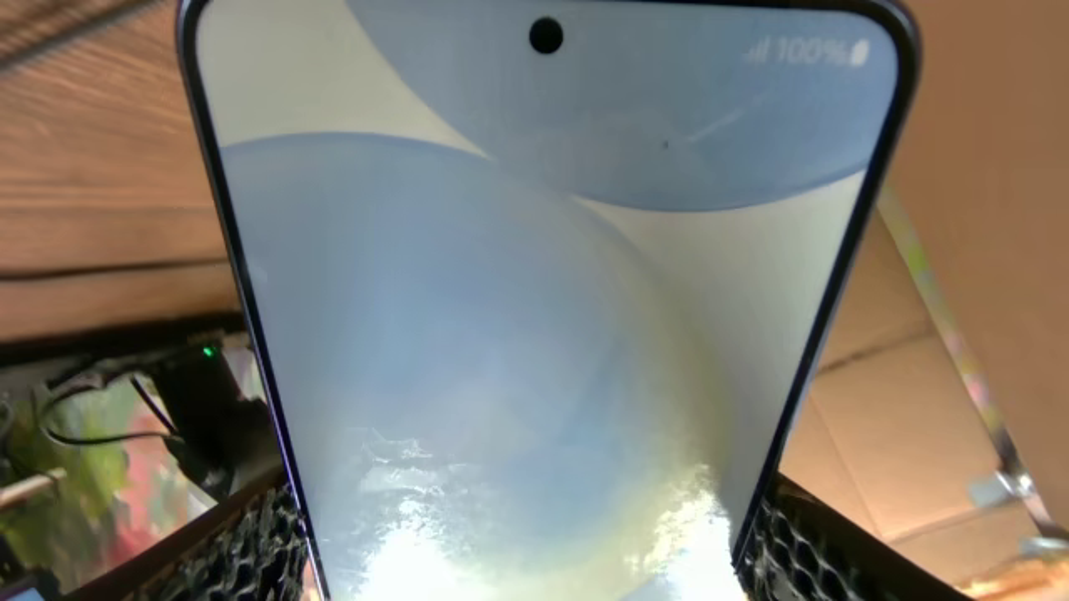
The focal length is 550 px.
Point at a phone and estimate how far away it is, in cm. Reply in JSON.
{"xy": [547, 186], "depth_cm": 6.3}
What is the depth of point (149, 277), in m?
0.37
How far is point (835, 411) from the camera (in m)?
0.90
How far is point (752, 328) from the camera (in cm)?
7.2
